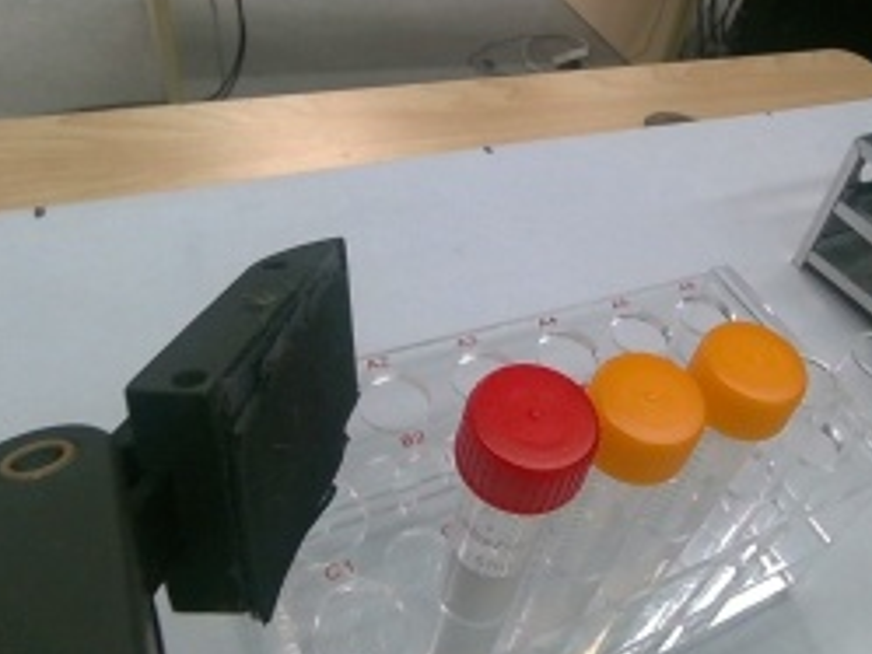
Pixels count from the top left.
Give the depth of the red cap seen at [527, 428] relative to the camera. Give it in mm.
The red cap seen at [527, 428] appears at a camera distance of 111 millimeters.
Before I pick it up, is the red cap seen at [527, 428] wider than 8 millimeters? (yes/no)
yes
